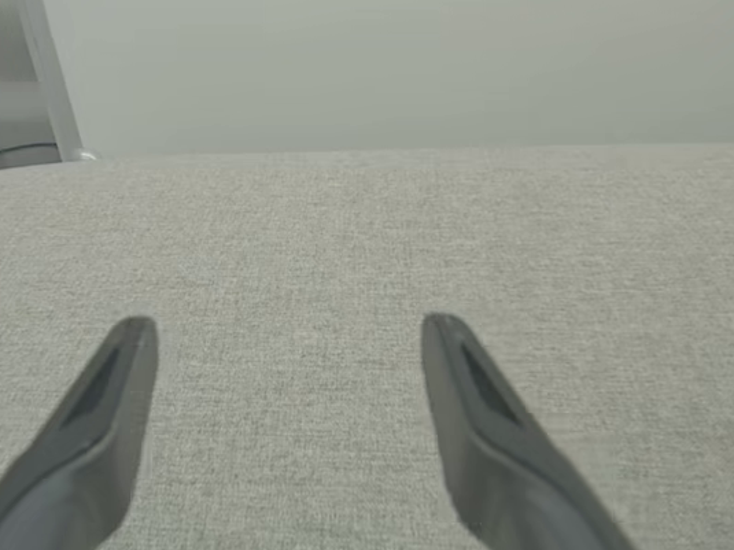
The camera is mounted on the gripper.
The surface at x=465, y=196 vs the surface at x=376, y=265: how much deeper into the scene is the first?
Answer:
around 5.7 centimeters
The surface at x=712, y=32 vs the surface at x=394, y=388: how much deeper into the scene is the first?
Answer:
around 34.6 centimeters
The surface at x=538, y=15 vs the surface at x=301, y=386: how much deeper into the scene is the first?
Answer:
around 34.3 centimeters
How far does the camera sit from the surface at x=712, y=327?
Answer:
around 26.4 centimeters
